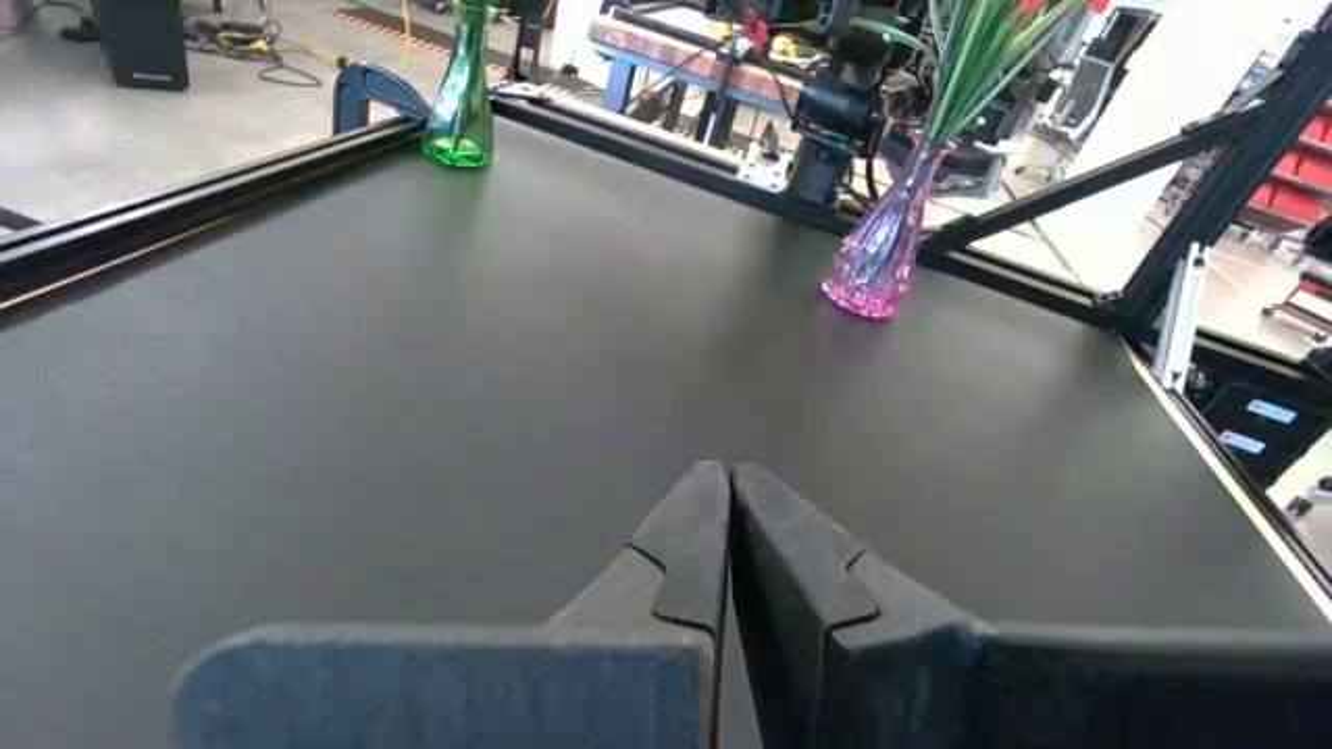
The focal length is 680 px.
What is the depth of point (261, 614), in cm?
22.6
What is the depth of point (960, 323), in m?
0.605
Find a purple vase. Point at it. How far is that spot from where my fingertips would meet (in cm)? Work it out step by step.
Where the fingertips would meet: pixel (733, 498), depth ≈ 11.0 cm
Purple vase: pixel (866, 281), depth ≈ 54.1 cm
Ahead = object depth - fingertip depth = 54.1 - 11.0 = 43.1 cm
Right of the fingertips ≈ 14.7 cm
Down from the fingertips ≈ -9.8 cm
Total distance = √(ahead² + right² + down²) = √(43.1² + 14.7² + (-9.8)²) = 46.6 cm
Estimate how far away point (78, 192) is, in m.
1.972
